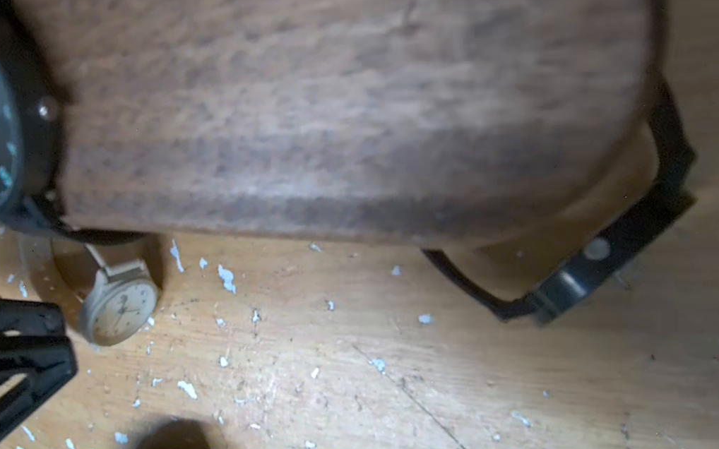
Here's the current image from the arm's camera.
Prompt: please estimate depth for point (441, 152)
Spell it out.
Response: seven centimetres

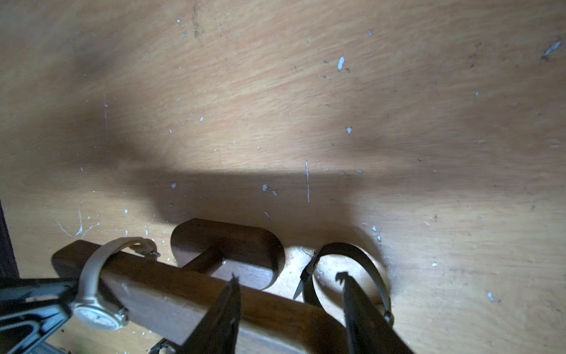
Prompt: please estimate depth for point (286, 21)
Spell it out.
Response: fifteen centimetres

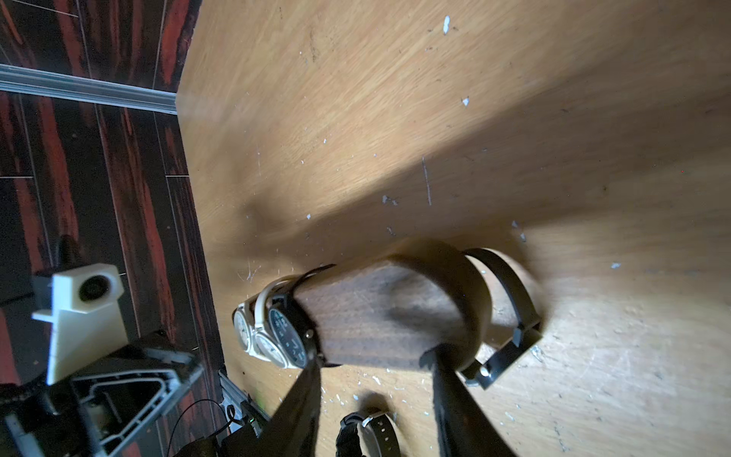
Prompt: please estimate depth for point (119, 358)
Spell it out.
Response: twenty centimetres

